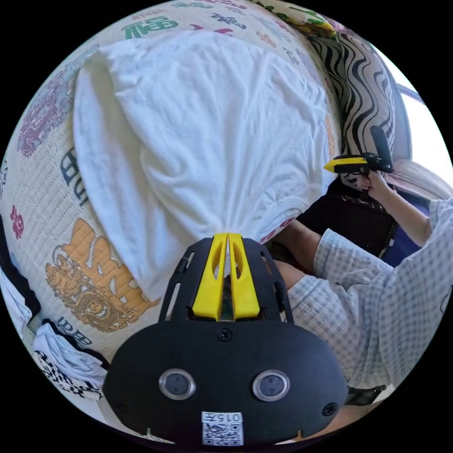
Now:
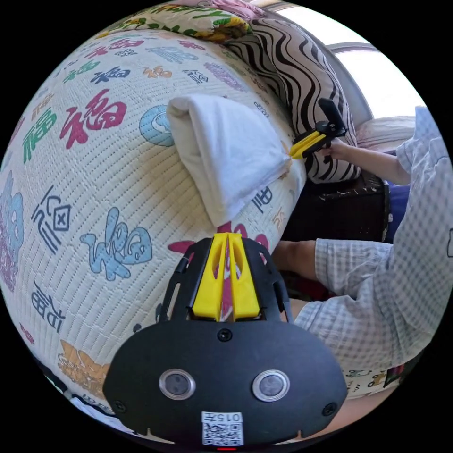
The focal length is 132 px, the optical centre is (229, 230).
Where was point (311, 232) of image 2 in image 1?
[323, 222]
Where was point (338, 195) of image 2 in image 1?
[357, 201]
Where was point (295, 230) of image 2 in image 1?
[311, 215]
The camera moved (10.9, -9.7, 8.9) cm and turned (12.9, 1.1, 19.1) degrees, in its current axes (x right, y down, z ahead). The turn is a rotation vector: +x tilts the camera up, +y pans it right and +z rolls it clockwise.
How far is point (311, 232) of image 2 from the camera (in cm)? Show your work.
In image 1: (323, 222)
Lens distortion: too large to triangulate
Depth by eye ≈ 66.1 cm
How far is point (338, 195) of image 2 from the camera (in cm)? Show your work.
In image 1: (357, 201)
Lens distortion: too large to triangulate
Depth by eye ≈ 49.3 cm
